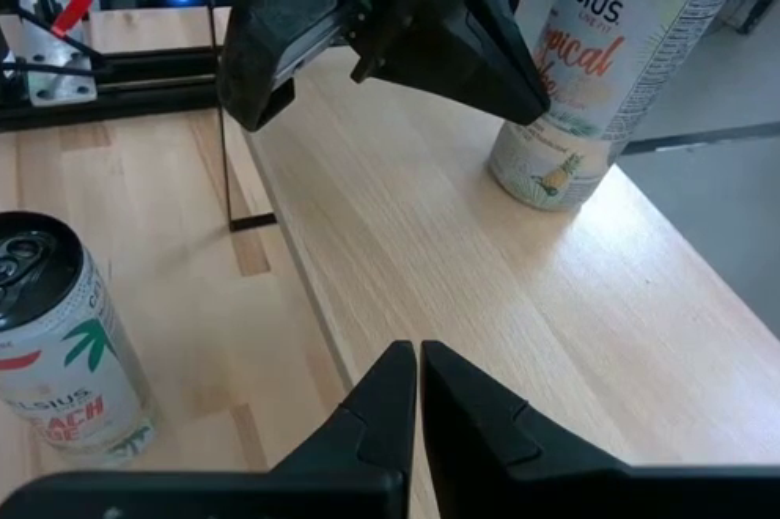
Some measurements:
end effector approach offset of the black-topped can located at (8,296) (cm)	6.9
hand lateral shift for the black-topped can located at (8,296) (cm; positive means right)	-14.0
